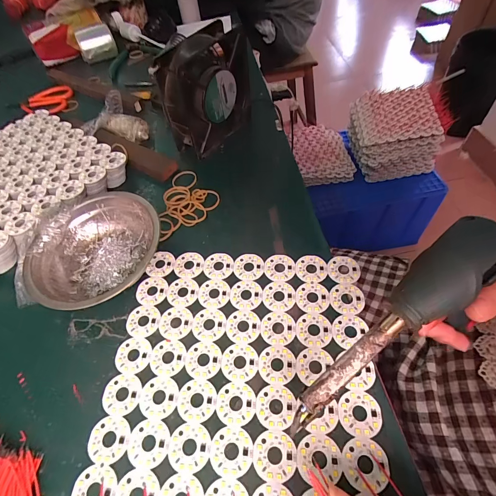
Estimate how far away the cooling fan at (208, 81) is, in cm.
38.5
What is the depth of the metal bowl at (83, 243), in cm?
29.9
